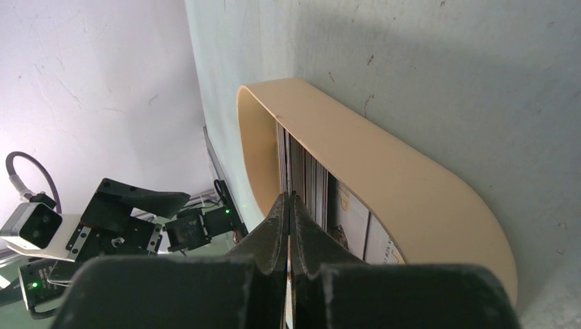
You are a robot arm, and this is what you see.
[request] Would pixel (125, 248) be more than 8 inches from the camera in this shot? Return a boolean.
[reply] true
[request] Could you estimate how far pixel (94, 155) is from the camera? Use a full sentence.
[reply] The camera sees pixel (94, 155) at a depth of 30.7 inches.
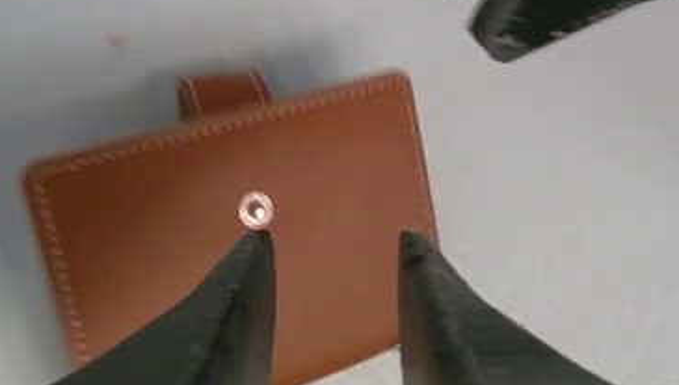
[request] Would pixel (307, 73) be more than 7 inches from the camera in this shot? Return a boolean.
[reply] true
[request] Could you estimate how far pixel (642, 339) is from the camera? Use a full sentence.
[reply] The camera sees pixel (642, 339) at a depth of 11.4 inches.
